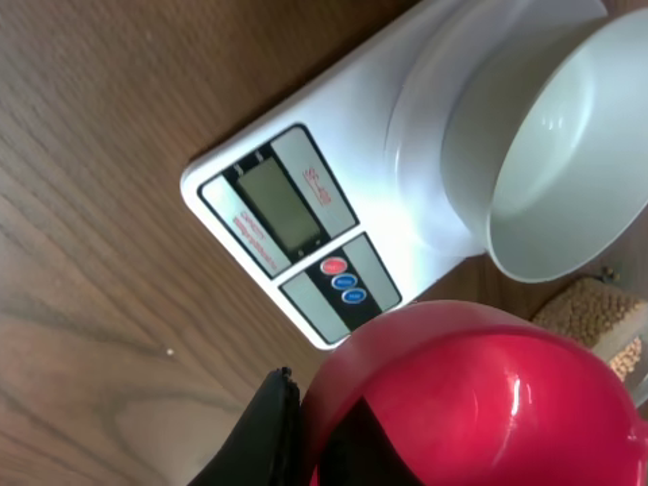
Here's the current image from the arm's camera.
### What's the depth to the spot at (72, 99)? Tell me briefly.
16.2 centimetres.

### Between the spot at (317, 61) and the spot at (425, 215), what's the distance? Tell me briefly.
Around 9.1 centimetres, point to point.

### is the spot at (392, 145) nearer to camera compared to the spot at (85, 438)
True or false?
True.

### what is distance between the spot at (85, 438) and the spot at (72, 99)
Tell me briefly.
Looks like 19.1 centimetres.

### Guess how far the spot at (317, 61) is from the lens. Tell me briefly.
19.8 centimetres or so.

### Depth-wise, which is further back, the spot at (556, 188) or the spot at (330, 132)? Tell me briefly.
Probably the spot at (556, 188).

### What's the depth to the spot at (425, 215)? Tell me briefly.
Somewhere near 22.5 centimetres.

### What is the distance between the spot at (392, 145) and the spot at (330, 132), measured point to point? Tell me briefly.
2.9 centimetres

